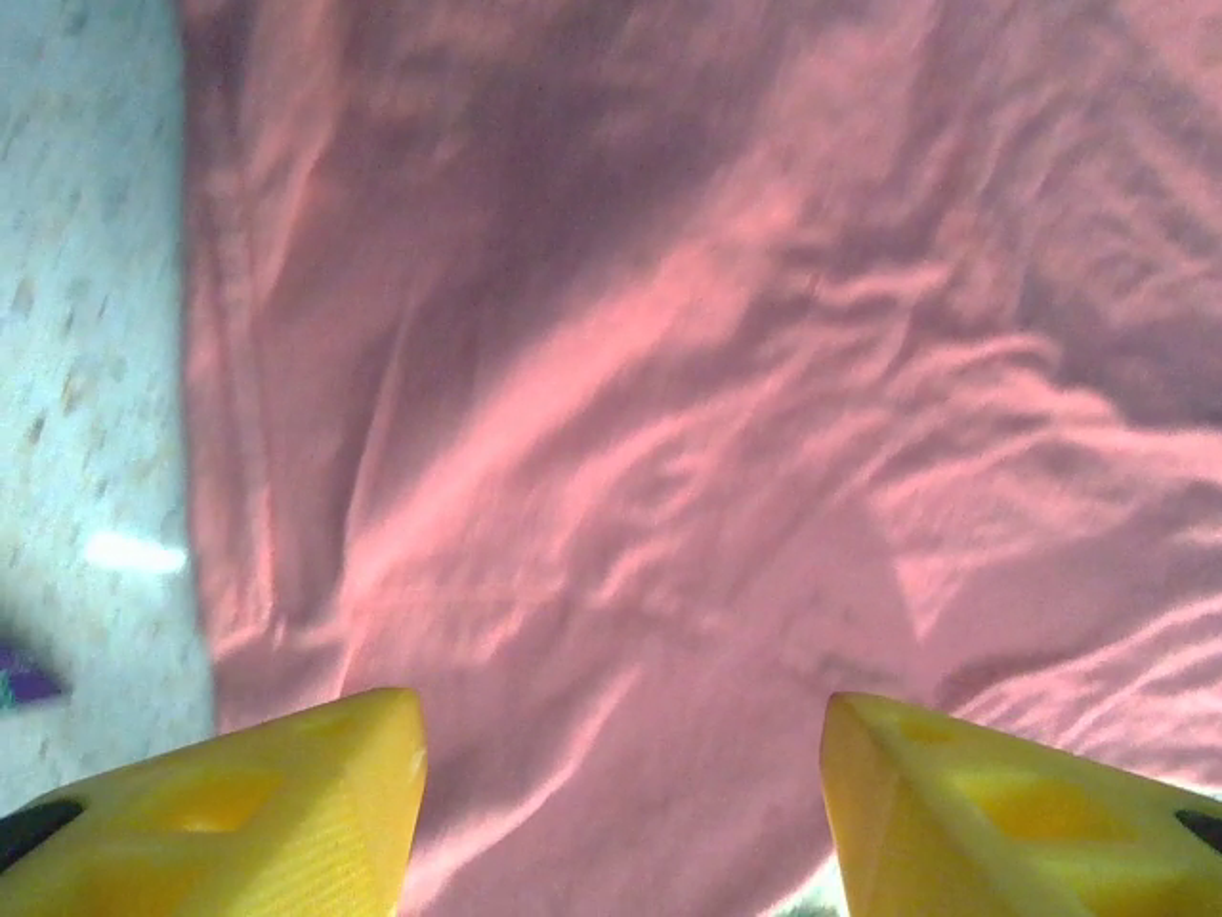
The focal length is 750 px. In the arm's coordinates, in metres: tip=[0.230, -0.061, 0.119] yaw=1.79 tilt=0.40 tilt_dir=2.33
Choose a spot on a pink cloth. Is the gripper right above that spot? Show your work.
Pink cloth: at (680, 371)
Where the gripper would land: (478, 484)
Offset right in the picture ≈ 0.055 m
Offset up in the picture ≈ 0.027 m
Picture right, in the arm's axes = (cos(yaw), sin(yaw)) = (cos(1.79), sin(1.79)) = (-0.217, 0.976)
Picture up, in the arm's axes = (-sin(yaw), cos(yaw)) = (-0.976, -0.217)
Move = offset right × picture right + offset up × picture up = 0.055 × (-0.217, 0.976) + 0.027 × (-0.976, -0.217) = (-0.038, 0.048) m
New position = tip + move = (0.230, -0.061) + (-0.038, 0.048) = (0.192, -0.013) m
Length of the move = √((-0.038)² + 0.048²) = 0.061 m
Lined up (within 0.02 m)? 0.061 ≥ 0.02, so no
